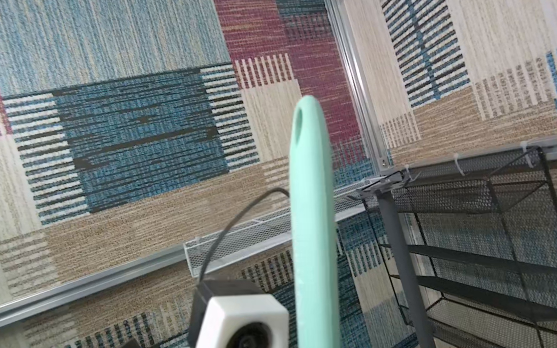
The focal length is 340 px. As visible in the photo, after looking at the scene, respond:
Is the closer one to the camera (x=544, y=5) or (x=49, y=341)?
(x=544, y=5)

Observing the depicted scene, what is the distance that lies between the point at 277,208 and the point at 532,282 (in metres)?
0.508

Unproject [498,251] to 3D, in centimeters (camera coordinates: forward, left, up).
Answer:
(58.4, -41.8, -13.6)

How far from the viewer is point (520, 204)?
1.685ft

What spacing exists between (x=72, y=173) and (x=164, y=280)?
24.1 centimetres

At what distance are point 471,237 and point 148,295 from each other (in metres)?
0.641

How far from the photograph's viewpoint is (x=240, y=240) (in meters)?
0.660

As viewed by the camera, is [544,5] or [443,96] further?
[443,96]

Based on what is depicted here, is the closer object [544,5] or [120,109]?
[544,5]

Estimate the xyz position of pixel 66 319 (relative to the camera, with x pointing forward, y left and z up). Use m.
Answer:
(0.633, 0.358, -0.234)

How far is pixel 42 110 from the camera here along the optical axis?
647 mm

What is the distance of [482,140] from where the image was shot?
1.814 feet

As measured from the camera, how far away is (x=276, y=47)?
791mm

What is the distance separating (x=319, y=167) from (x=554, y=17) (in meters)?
0.501

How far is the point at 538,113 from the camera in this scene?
0.455 metres

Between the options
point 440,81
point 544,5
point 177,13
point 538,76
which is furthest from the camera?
point 177,13

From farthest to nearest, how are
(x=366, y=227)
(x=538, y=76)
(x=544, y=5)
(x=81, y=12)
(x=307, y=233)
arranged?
(x=366, y=227) > (x=81, y=12) > (x=538, y=76) > (x=544, y=5) > (x=307, y=233)

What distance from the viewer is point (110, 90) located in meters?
0.682

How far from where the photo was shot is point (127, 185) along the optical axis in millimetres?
676

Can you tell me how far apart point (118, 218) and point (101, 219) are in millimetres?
26

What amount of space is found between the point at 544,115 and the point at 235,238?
21.60 inches

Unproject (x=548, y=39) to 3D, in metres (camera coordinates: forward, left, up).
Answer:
(0.417, -0.371, 0.173)

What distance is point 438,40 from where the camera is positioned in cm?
58.4
